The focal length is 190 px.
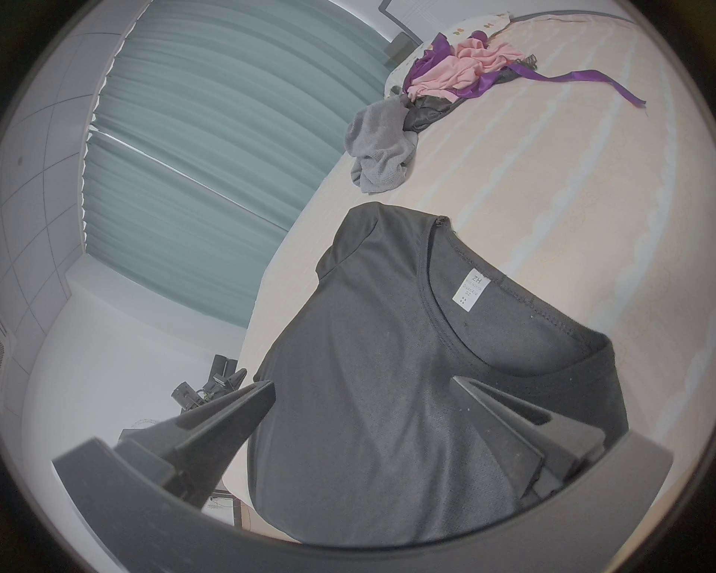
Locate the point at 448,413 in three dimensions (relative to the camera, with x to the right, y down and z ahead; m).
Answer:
(0.066, 0.092, 0.117)

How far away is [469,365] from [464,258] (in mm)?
92

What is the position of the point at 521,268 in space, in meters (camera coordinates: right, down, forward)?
(0.123, -0.014, 0.119)

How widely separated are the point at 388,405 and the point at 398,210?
0.787 feet

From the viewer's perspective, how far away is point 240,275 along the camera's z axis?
2.002 m

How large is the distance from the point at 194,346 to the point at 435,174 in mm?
2755

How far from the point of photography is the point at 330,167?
4.570 ft

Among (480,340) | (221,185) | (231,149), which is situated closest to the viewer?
(480,340)

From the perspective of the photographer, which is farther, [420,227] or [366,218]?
[366,218]

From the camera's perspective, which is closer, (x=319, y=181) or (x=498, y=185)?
(x=498, y=185)

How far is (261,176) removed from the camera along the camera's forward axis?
1.357 metres

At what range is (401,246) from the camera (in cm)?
23.0

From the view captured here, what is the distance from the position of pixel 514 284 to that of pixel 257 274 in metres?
2.270

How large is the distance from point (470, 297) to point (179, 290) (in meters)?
2.830

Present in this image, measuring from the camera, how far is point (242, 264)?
1910 millimetres

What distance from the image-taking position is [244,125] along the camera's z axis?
41.87 inches

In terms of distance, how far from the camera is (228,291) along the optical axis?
213.6 cm

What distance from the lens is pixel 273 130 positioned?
1140 mm

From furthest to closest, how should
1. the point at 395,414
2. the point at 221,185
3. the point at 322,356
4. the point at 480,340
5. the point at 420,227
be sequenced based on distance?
the point at 221,185
the point at 322,356
the point at 420,227
the point at 395,414
the point at 480,340

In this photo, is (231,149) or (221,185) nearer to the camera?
(231,149)

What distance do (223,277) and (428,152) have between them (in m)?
2.401

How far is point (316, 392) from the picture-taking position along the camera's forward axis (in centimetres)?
25.0

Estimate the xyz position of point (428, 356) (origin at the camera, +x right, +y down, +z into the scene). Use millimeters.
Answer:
(60, 59, 151)
